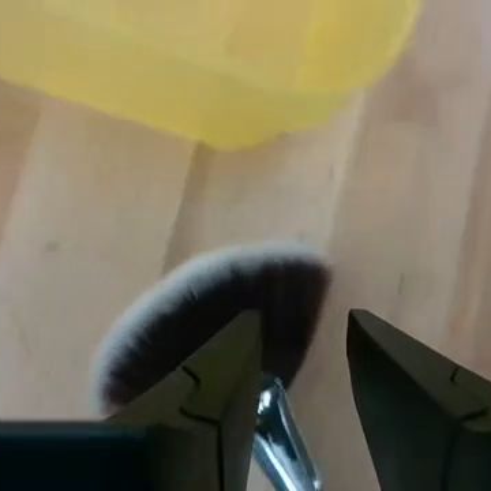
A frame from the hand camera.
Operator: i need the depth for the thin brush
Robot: Roughly 13.0 centimetres.
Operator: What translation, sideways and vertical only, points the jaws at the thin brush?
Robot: Move 1.1 centimetres left and 0.3 centimetres up.
